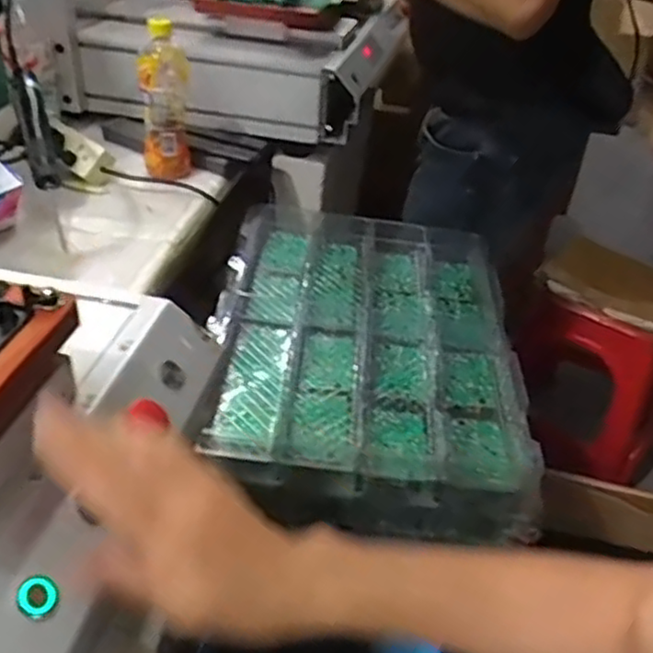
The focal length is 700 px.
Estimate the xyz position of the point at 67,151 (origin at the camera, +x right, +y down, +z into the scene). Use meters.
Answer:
(-0.360, -0.244, 0.973)

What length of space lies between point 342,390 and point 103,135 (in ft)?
1.98

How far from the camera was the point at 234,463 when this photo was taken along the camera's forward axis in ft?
2.28

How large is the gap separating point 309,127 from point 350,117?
0.219 ft

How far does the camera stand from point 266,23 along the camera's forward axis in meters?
1.02

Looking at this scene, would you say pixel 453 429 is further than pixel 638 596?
Yes

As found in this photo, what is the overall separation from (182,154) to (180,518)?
0.71 m

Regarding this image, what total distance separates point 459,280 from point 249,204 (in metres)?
0.32

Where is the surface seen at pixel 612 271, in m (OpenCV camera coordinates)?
(0.567, -0.108, 1.366)

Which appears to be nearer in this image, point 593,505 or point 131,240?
point 131,240

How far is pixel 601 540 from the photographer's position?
1.13 m

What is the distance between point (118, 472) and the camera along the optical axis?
0.35m

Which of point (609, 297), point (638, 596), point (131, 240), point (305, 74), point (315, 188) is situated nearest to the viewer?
point (638, 596)

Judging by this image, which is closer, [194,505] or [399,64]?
[194,505]

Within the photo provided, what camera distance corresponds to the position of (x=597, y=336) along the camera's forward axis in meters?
1.41

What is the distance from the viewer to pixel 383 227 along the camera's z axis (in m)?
1.03

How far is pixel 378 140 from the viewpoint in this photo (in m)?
1.57

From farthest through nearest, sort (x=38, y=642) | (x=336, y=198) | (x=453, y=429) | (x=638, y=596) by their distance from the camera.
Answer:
1. (x=336, y=198)
2. (x=453, y=429)
3. (x=638, y=596)
4. (x=38, y=642)

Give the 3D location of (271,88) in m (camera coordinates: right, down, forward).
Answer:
(-0.081, -0.352, 1.027)

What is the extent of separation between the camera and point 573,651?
0.41 metres

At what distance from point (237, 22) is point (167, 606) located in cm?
90.3

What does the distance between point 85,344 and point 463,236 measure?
25.71 inches

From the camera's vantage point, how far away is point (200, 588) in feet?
1.19
